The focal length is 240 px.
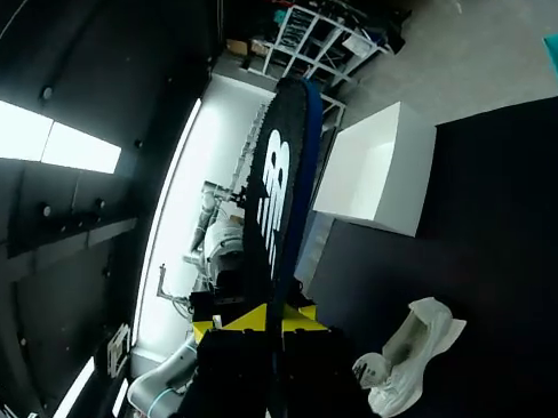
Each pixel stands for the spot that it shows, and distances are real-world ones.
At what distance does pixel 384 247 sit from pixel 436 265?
0.197 metres

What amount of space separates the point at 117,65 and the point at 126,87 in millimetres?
546

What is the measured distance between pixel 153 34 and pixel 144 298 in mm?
5204

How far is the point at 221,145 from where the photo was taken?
4515 millimetres

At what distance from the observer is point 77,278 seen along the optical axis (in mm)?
2895

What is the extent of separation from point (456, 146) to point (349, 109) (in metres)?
3.269

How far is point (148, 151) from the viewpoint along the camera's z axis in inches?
168.99

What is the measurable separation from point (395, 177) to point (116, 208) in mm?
4927

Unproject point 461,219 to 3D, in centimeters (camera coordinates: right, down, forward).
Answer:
(37.4, 1.9, 38.9)

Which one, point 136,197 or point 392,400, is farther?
point 136,197

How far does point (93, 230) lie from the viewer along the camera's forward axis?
2.655 metres

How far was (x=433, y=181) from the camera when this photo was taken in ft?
1.633

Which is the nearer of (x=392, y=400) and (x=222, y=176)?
(x=392, y=400)

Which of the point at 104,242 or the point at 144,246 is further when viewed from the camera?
the point at 144,246

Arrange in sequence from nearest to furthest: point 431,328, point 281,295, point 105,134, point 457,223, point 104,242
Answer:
1. point 281,295
2. point 431,328
3. point 457,223
4. point 105,134
5. point 104,242

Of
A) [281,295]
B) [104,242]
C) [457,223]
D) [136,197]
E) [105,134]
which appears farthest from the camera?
[136,197]

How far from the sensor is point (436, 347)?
30.2cm

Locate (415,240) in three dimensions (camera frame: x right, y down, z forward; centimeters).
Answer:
(32.8, 7.3, 50.8)

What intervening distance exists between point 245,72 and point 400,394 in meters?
5.375

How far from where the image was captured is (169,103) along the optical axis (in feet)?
14.000

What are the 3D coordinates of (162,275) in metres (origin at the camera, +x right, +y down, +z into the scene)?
(-1.072, 0.612, 1.976)

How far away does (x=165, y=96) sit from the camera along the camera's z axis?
4231mm

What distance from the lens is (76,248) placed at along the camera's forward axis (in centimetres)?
225.4
